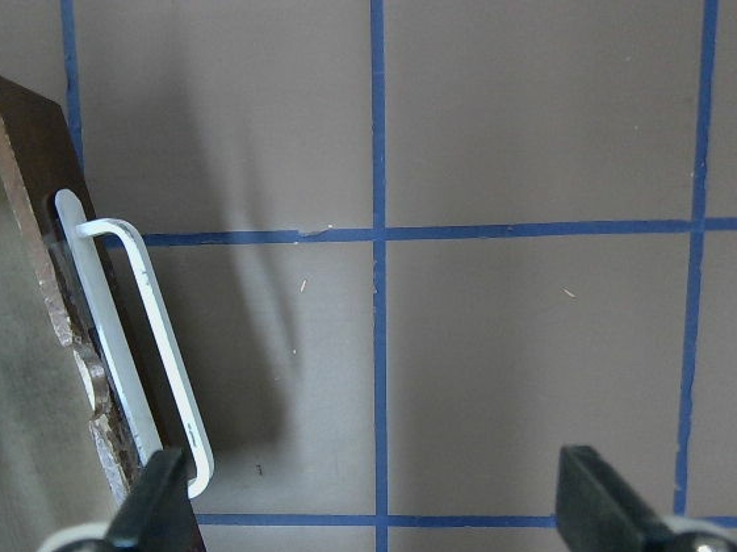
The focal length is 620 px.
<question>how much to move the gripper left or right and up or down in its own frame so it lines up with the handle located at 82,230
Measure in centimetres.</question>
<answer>Left by 15.7 cm, then up by 4.4 cm</answer>
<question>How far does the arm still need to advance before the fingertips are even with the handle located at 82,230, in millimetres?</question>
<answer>203 mm</answer>
